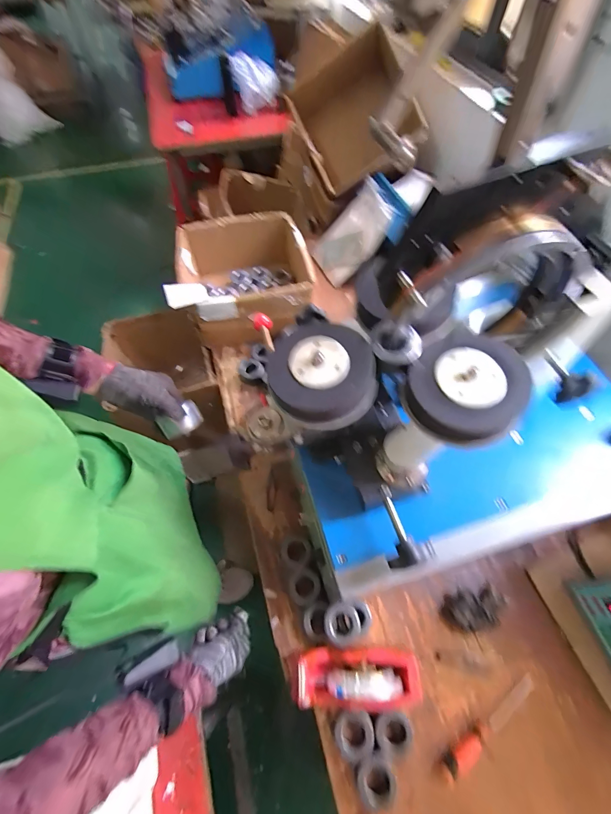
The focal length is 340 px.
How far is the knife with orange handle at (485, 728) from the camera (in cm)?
55.0
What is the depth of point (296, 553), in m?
0.68
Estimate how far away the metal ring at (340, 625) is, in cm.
59.4
